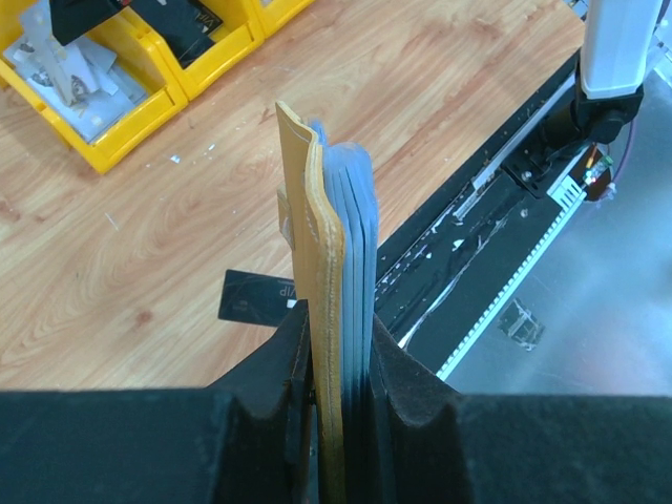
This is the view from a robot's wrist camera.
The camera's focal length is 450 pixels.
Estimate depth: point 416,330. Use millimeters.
Around 514 mm.
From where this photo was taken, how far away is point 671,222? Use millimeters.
It's roughly 651 mm from the lens.
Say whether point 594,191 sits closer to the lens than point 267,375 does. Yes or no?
no
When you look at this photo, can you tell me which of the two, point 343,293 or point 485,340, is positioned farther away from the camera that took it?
Point 485,340 sits farther back.
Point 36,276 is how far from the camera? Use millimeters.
Somewhere near 435 mm.
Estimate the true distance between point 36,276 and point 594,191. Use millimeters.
About 688 mm.
